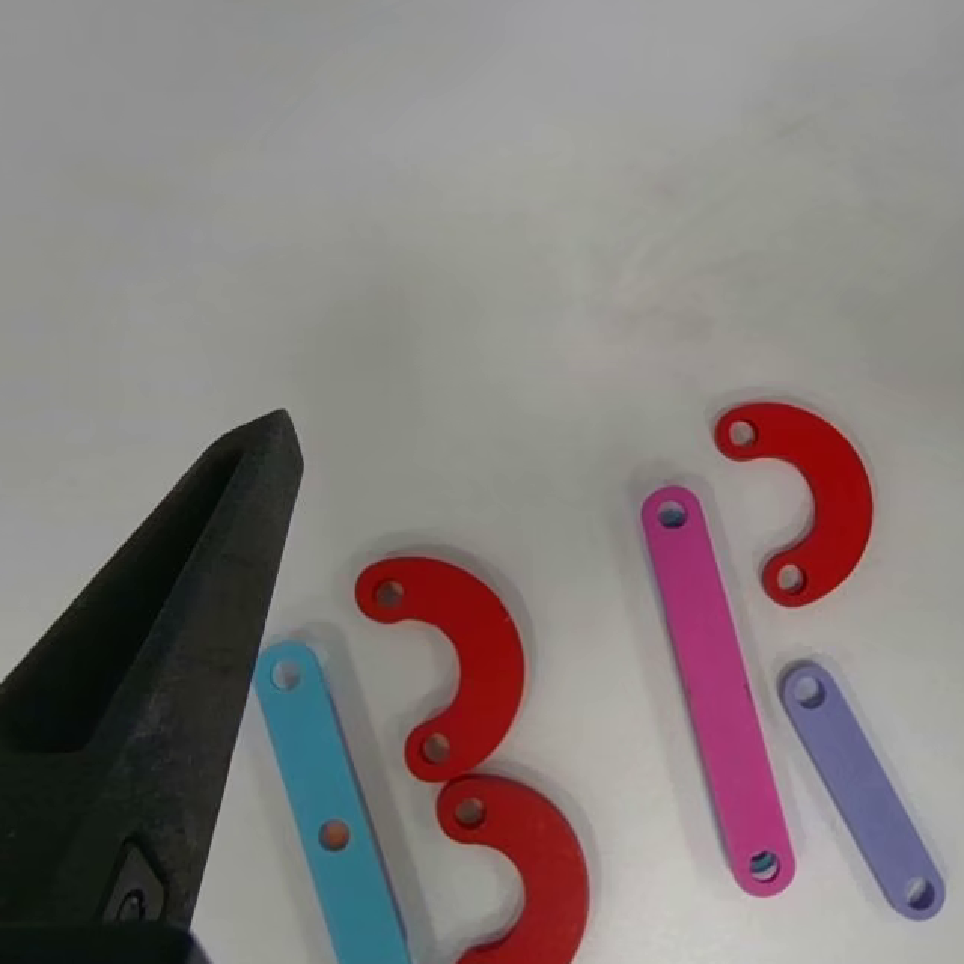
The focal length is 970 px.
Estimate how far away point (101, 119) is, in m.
0.335
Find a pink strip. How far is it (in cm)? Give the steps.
Position in the image: (696, 607)
Edges: (664, 487), (769, 894)
Apparent span = sqrt((769 - 664)^2 + (894 - 487)^2) = 420 px
Real span: about 13.2 cm
Depth = focal length * real span / apparent span = 970 * 13.2 / 420 = 30.5 cm
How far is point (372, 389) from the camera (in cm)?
32.5
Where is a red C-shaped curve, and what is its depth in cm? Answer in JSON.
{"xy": [414, 589], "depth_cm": 30.9}
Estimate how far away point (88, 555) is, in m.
0.312
